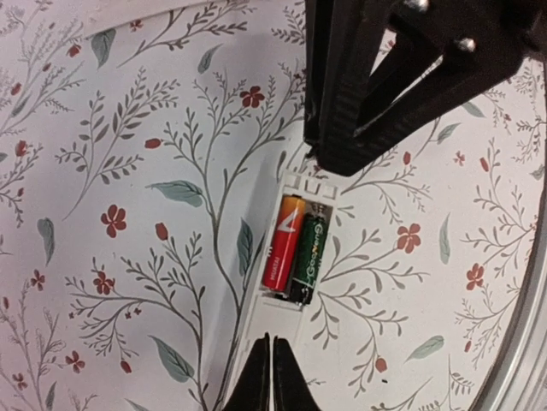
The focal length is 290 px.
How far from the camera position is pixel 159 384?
5.29 inches

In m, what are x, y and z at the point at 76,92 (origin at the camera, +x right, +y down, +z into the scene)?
(-0.126, -0.070, 0.152)

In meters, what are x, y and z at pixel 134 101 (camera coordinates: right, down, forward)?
(-0.081, -0.060, 0.154)

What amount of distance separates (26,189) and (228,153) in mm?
136

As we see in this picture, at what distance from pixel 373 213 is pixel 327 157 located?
0.07 m

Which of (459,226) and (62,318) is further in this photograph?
(459,226)

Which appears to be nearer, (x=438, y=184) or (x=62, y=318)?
(x=62, y=318)

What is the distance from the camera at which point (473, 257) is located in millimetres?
160

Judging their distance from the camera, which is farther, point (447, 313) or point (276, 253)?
point (447, 313)

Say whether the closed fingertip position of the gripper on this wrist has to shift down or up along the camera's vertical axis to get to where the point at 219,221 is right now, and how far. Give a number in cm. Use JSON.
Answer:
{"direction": "up", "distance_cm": 4.2}

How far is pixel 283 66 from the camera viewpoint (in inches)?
6.50

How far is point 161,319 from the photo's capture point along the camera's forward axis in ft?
0.46

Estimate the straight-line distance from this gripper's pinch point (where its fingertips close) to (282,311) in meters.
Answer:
0.03

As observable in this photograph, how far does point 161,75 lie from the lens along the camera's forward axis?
0.518 ft

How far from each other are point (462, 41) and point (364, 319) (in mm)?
142

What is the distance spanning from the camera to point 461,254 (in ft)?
0.52

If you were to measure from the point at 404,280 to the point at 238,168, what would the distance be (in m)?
0.12

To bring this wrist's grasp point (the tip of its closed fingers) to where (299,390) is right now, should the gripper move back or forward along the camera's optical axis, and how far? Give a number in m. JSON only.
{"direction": "back", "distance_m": 0.032}

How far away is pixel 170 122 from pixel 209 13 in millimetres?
85

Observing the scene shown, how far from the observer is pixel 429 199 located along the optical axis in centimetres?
16.2

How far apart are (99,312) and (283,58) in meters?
0.18

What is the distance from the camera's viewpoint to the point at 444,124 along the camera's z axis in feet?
0.56

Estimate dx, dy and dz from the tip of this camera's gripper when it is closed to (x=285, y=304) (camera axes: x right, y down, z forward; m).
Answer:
(0.006, -0.006, 0.032)

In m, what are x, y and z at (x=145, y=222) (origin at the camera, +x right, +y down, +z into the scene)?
(-0.067, 0.011, 0.146)

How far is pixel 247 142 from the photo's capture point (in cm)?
15.7
